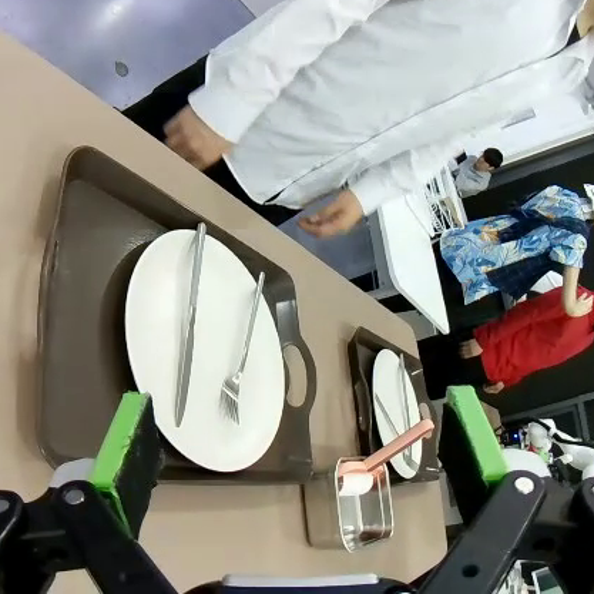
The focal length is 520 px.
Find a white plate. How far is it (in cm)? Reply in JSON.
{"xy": [222, 445], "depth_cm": 49.0}
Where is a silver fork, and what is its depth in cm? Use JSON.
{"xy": [231, 386], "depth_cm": 54.4}
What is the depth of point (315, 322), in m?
0.81
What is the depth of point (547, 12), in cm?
57.8
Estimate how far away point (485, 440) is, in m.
0.11
